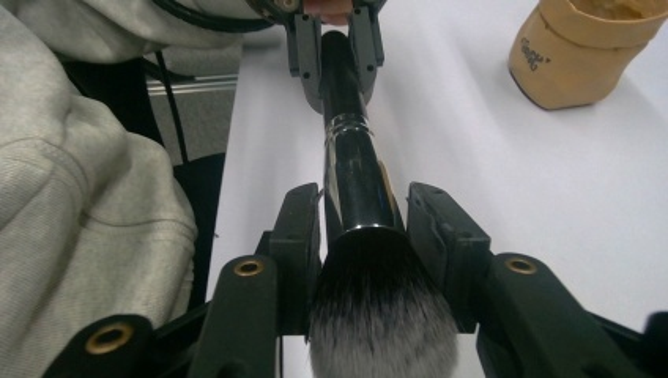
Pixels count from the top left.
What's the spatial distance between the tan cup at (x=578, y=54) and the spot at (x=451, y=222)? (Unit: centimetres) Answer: 23.5 centimeters
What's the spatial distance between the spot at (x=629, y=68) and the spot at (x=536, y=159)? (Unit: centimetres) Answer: 14.7 centimeters
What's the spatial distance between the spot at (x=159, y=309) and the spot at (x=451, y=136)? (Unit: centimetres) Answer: 24.1 centimeters
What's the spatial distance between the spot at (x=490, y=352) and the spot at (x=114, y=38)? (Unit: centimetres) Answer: 40.3 centimeters
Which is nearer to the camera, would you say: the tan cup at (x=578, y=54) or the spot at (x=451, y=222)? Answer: the spot at (x=451, y=222)
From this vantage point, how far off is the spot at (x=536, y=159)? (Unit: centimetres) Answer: 24.6 centimeters
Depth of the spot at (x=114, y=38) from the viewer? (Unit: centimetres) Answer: 33.0 centimeters
